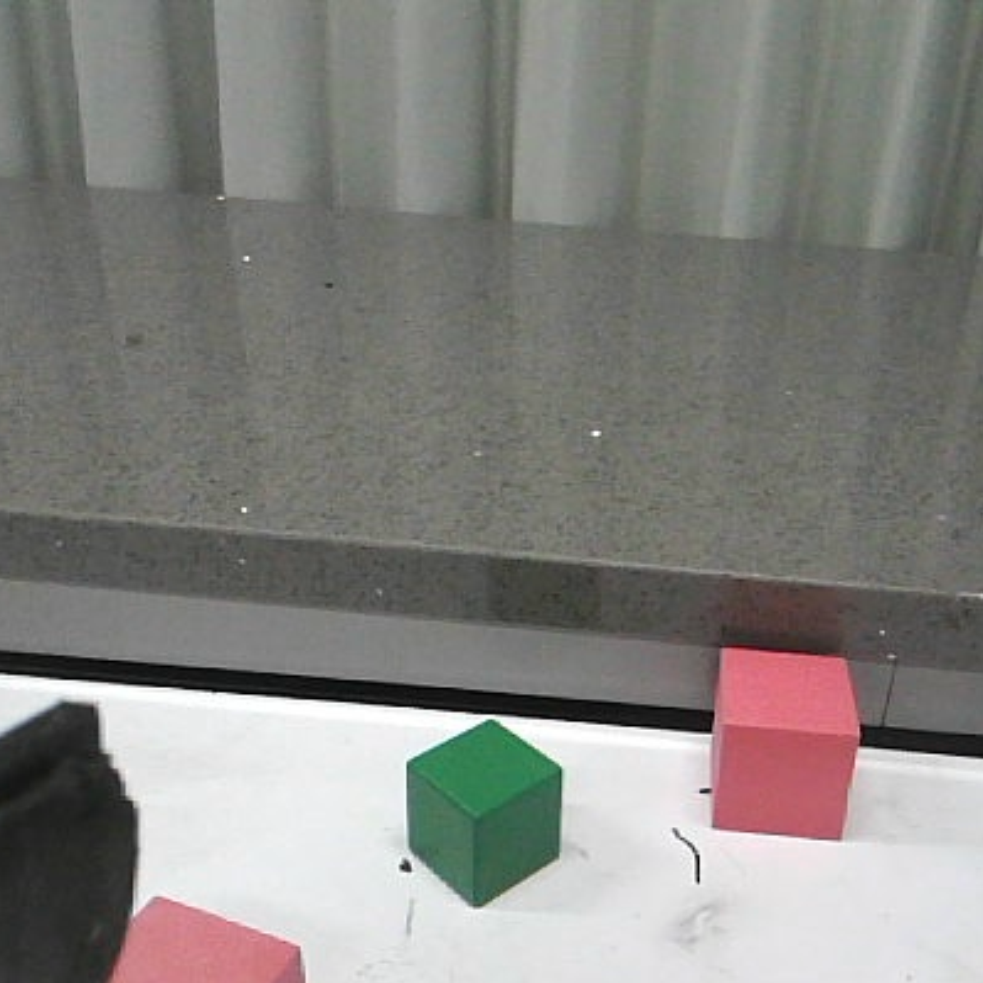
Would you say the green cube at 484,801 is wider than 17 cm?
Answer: no
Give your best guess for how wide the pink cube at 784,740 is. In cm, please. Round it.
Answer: roughly 6 cm
